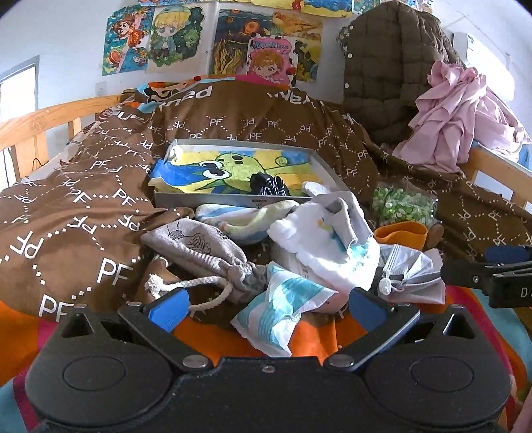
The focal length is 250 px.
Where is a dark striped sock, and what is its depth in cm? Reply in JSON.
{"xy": [269, 185], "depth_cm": 42.7}
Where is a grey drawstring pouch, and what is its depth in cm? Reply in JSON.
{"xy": [196, 246], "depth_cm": 26.3}
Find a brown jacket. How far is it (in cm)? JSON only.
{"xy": [389, 66], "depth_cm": 71.9}
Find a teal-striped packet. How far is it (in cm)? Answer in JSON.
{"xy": [283, 303], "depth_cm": 19.3}
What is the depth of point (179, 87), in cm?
90.3
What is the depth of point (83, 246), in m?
0.201
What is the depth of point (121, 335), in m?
0.078
